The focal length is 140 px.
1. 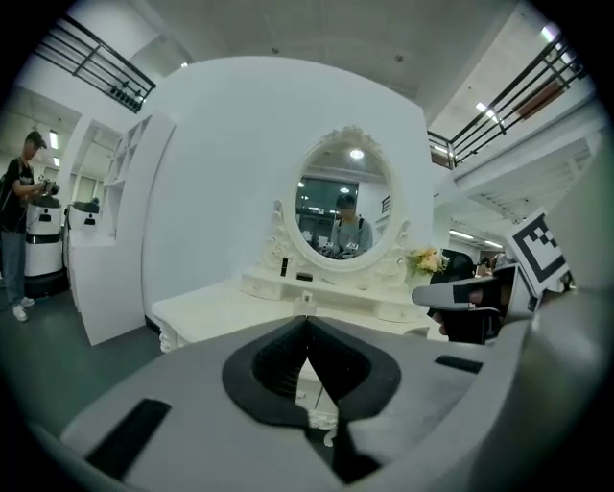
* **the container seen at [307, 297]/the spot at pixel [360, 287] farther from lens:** The spot at pixel [360, 287]
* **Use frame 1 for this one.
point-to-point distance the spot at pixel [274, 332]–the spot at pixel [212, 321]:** 369 mm
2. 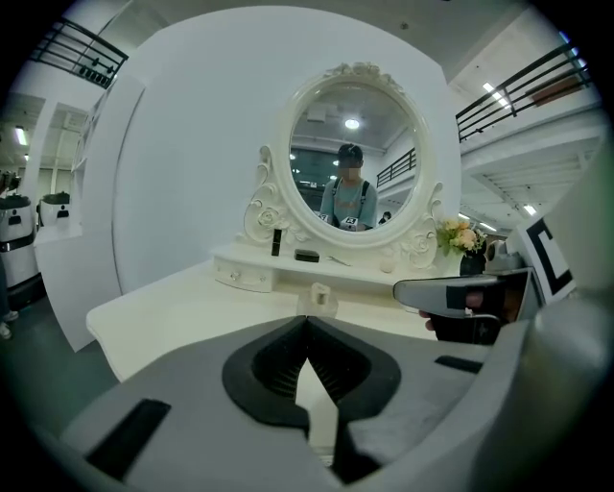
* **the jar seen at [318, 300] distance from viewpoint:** 214 mm
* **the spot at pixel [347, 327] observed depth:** 87 mm
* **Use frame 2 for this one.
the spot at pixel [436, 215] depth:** 391 mm
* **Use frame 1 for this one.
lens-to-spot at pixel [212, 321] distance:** 326 mm
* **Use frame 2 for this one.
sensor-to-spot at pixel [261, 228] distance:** 435 mm
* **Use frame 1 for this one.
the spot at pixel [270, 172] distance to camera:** 663 mm
